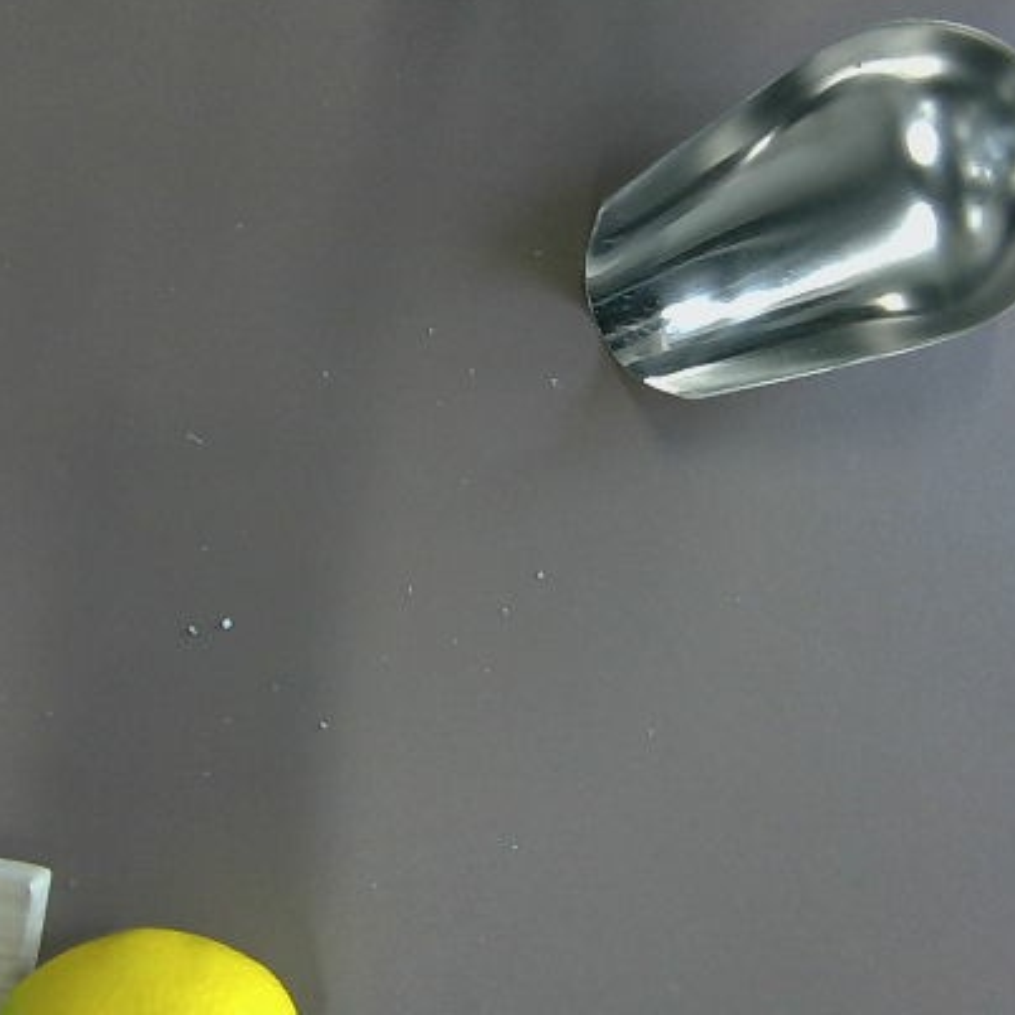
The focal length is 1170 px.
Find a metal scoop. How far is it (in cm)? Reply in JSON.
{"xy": [877, 200], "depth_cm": 36.2}
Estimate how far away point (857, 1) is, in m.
0.397
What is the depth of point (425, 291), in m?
0.386
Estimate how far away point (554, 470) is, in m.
0.384
